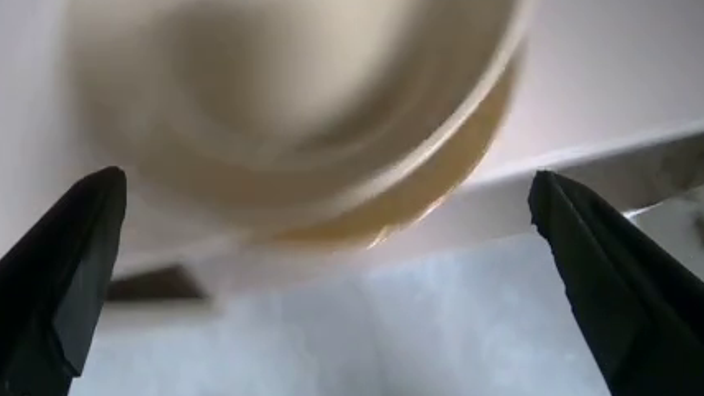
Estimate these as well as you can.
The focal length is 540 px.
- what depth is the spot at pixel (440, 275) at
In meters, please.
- ~0.630 meters
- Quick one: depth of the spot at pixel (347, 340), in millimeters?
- ~638 millimeters
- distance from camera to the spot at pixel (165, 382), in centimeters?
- ~67.0 centimeters
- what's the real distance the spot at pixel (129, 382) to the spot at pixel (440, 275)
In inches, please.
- ~16.5 inches
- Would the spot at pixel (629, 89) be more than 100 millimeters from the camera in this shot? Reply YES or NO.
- YES
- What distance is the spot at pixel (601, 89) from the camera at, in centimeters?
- ~25.2 centimeters
